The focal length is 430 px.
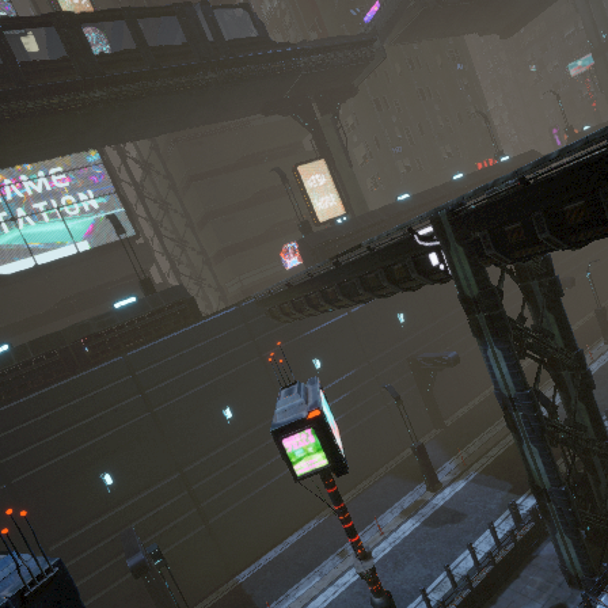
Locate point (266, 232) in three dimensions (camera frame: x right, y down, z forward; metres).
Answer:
(-3.15, -5.77, 37.06)

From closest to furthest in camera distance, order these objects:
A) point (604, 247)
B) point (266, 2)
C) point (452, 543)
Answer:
1. point (452, 543)
2. point (604, 247)
3. point (266, 2)

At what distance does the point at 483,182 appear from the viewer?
33.1 m

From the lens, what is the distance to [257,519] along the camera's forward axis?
21.0m

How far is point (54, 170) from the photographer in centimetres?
2887

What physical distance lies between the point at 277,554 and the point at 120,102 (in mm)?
23467

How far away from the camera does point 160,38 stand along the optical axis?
26.6 meters

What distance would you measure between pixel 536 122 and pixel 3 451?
85.9 metres

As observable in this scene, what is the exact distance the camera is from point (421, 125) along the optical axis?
44710mm

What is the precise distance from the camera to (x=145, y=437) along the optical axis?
63.3 ft

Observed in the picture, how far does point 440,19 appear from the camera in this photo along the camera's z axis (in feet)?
120

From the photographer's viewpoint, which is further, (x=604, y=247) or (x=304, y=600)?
(x=604, y=247)

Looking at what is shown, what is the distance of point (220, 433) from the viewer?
20.9 metres

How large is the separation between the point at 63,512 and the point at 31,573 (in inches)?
529

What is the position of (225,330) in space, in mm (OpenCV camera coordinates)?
(-3950, 1430, 21831)

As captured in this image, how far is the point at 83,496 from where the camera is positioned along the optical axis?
17766 millimetres

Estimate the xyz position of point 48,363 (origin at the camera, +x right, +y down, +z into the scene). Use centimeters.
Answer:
(-1098, 260, 1835)

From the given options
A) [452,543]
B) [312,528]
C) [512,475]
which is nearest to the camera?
[452,543]

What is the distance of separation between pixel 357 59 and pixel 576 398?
25316 mm

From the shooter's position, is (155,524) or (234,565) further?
(234,565)

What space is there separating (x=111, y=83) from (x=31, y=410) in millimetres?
15583

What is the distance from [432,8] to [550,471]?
108 feet

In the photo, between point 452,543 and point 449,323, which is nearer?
point 452,543
